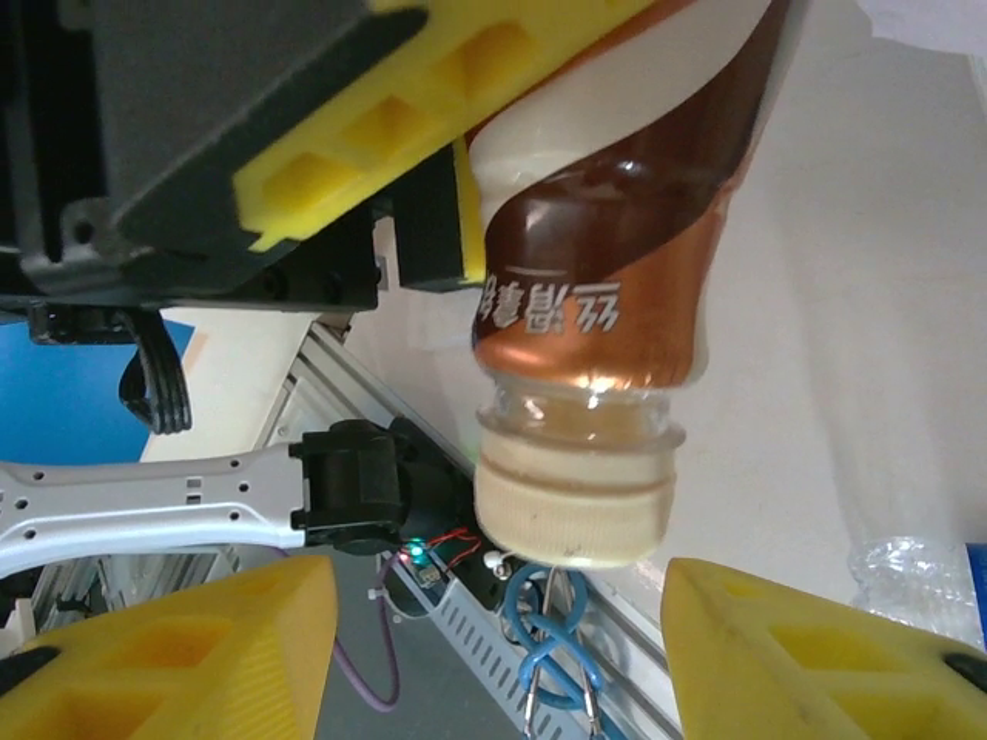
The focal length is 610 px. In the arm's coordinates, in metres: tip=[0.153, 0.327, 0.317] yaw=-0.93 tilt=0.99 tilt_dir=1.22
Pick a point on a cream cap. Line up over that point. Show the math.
Cream cap: pixel (574, 497)
Where the gripper would land: (865, 570)
Error right in the image: about 0.022 m (measured parallel to the ground, though from here the point appears left of the landing spot)
Error up in the image: about 0.011 m
Image right, in the arm's axes = (cos(yaw), sin(yaw)) = (cos(-0.93), sin(-0.93)) = (0.598, -0.802)
Image up, in the arm's axes = (-sin(yaw), cos(yaw)) = (0.802, 0.598)
Move = error right * image right + error up * image up = 0.022 * (0.598, -0.802) + 0.011 * (0.802, 0.598) = (0.022, -0.011) m
Goal = tip + move = (0.153, 0.327) + (0.022, -0.011) = (0.175, 0.316) m
Length of the move = sqrt(0.022^2 + (-0.011)^2) = 0.025 m
Lined up before the move (within 0.02 m)? 0.025 >= 0.02, so no
